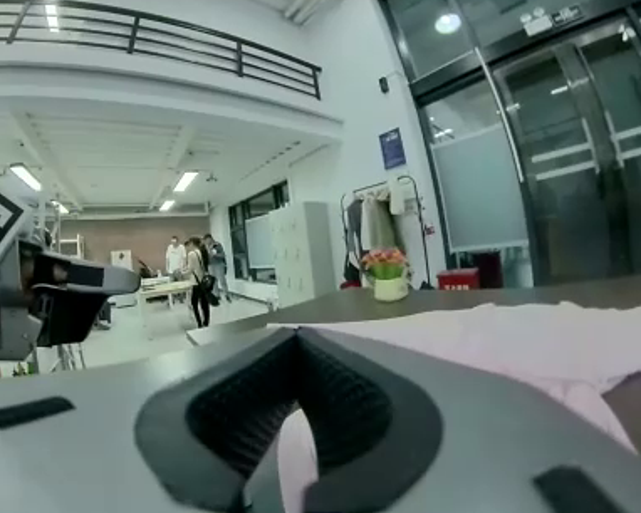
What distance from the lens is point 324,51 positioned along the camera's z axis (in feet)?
10.296

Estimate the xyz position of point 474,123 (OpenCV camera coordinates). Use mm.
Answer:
(1708, -1366, 2292)

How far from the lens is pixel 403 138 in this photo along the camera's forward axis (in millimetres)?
2615

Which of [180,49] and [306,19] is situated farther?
[306,19]

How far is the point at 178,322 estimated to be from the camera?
14.321 ft

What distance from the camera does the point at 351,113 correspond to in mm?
3056

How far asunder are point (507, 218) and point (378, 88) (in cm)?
212.8

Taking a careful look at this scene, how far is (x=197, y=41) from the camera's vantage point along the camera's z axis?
197.9 cm

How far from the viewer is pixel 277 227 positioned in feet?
12.897

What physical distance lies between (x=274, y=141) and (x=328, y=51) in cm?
169.0

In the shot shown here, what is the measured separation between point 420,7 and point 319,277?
4005 millimetres

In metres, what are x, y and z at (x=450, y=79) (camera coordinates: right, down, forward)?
(1.520, -1.901, 2.249)

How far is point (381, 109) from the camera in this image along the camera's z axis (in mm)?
2724

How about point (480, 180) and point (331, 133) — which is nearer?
point (480, 180)

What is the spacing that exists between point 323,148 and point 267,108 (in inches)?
50.04

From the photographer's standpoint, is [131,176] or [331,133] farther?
[131,176]

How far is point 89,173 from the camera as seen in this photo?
125.90 inches

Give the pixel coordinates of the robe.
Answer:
(544,331)
